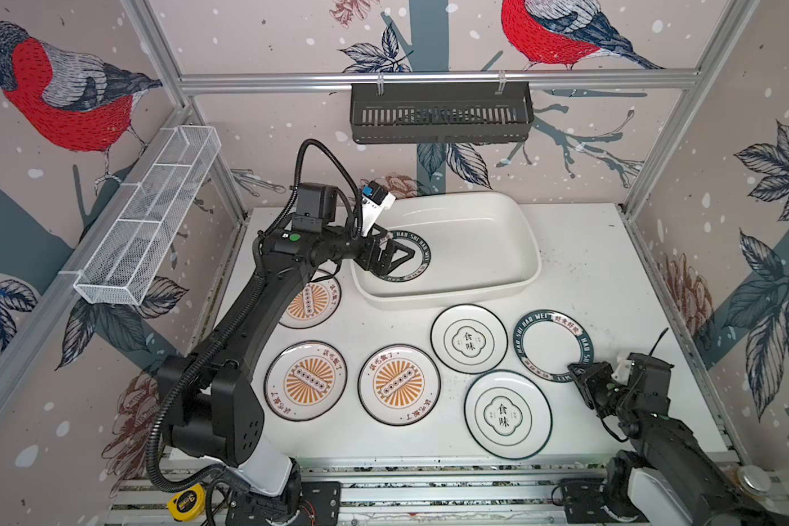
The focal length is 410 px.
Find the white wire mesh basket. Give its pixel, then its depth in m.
(120, 270), 0.712 m
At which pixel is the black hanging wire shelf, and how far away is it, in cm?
(400, 113), 95.7 cm
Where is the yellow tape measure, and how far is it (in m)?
(188, 504), 0.734 m
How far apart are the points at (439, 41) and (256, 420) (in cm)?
82.4
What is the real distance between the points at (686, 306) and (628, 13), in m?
0.703
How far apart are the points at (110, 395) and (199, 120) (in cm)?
64.5
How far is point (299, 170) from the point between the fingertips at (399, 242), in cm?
24.7
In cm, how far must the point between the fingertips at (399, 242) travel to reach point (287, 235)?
25.7
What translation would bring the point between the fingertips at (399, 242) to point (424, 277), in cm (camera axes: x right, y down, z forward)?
5.5, 8.8, 25.7
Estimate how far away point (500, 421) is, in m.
0.842
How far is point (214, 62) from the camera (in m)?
0.914
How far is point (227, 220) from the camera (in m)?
1.238
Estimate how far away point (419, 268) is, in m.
1.080
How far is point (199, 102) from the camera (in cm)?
100.8
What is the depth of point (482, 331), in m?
0.975
